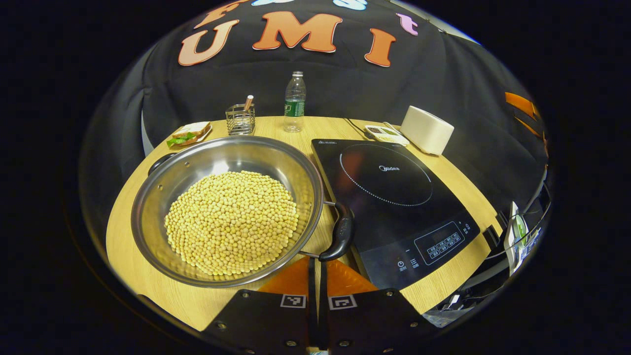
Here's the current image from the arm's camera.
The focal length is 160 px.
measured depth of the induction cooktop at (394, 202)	21.5 centimeters
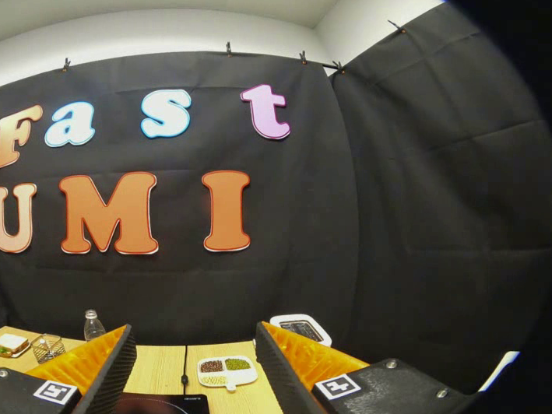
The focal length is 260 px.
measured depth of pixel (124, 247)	69.7 centimeters
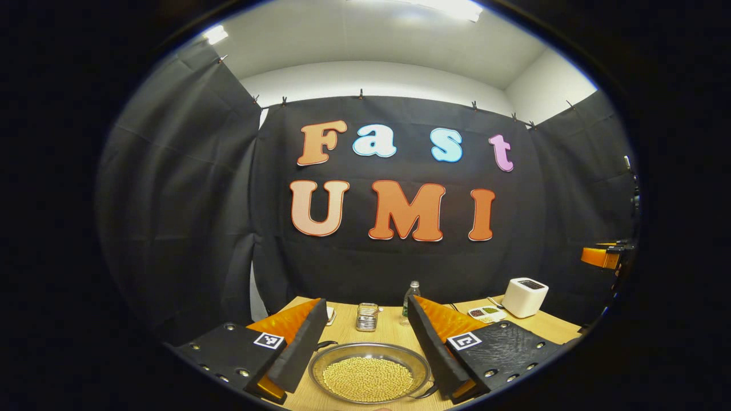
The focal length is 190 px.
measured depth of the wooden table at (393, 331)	52.9 centimeters
